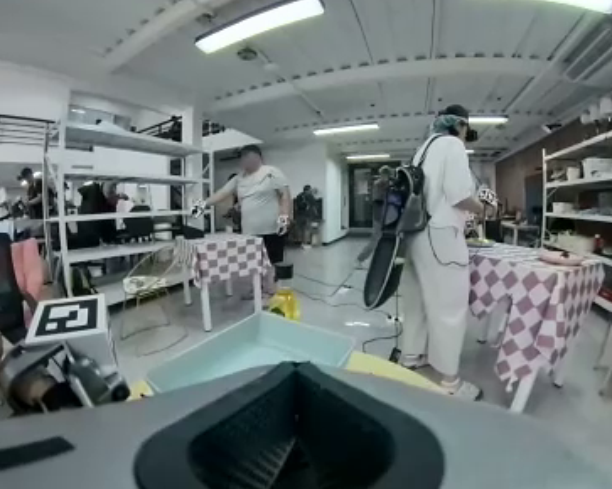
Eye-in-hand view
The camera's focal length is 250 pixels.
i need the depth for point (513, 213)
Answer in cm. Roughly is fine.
Its depth is about 474 cm.
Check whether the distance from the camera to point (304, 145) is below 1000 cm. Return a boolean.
True
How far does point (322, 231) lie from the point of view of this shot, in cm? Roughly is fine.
Point (322, 231) sits about 574 cm away.
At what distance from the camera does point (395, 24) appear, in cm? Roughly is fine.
I'd say 206 cm.
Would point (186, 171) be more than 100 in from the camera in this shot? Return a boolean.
True
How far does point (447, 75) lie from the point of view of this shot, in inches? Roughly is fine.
Depth: 104 in.
